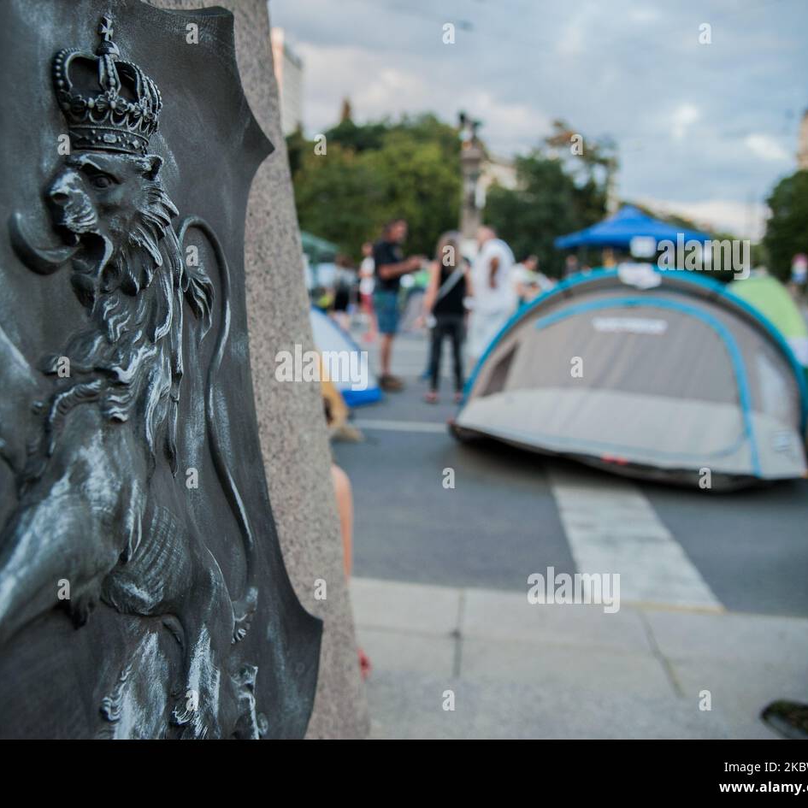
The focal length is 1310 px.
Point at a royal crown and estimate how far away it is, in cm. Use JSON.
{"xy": [107, 101], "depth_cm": 143.6}
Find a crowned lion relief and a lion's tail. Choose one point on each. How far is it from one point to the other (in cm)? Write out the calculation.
Crowned lion relief: pixel (83, 424), depth ≈ 138.4 cm
Lion's tail: pixel (218, 412), depth ≈ 169.5 cm
Gap in the image plane ≈ 12.0 cm
Depth gap = 169.5 - 138.4 = 31.1 cm
Straight-line distance = sqrt(gap in the image plane^2 + depth gap^2) = sqrt(12.0^2 + 31.1^2) = 33.3 cm
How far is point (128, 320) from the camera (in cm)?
146.4
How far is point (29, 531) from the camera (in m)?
1.312
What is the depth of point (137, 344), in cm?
146.4
